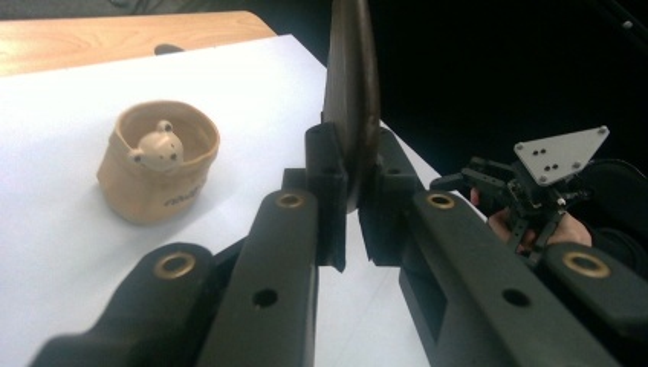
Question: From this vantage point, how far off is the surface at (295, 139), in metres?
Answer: 0.454 metres

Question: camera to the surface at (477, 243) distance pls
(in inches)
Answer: 2.5 inches

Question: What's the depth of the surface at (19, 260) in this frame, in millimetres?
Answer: 226 millimetres

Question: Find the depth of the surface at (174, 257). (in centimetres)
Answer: 6.3 centimetres

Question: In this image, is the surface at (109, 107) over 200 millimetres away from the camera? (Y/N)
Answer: Y

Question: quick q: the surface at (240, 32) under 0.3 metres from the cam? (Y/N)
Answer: N

